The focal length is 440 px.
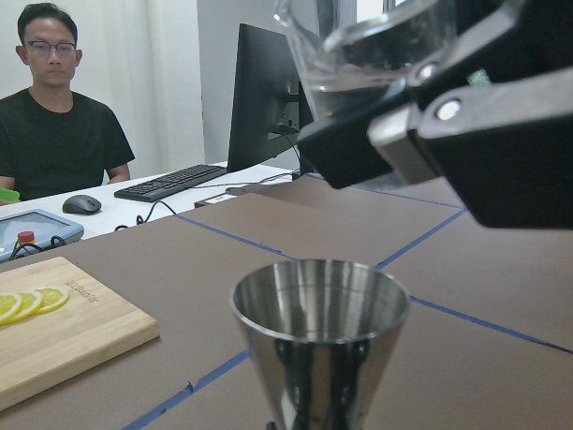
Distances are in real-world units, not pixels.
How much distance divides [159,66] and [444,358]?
246.1cm

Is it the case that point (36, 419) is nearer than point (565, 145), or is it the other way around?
point (565, 145)

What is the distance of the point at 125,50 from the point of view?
241.1 centimetres

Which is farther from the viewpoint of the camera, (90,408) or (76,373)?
(76,373)

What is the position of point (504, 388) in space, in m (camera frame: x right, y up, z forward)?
(0.185, -0.148, 0.372)

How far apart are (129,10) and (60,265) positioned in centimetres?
220.7

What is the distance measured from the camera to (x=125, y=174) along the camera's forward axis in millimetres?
1744

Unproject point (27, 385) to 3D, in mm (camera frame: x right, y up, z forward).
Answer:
(-210, -138, 350)

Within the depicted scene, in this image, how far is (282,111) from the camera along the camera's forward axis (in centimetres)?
115.9

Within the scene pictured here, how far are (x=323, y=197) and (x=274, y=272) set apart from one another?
26.23 inches

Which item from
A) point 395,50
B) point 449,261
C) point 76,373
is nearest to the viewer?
point 395,50

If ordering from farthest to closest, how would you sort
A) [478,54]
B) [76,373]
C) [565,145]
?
[76,373]
[478,54]
[565,145]

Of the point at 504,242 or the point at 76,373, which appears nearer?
the point at 76,373

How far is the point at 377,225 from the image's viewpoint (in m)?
0.76

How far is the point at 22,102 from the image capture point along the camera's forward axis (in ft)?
4.85

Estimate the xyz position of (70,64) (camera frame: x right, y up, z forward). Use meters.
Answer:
(-0.742, 0.519, 1.485)

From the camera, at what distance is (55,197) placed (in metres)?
1.28

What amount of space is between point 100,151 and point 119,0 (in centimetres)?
114.8

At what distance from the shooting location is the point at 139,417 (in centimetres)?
33.6

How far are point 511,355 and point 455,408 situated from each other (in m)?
0.11

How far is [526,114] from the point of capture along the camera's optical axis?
92 mm

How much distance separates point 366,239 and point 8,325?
1.614 ft

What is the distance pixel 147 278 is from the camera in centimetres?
55.9
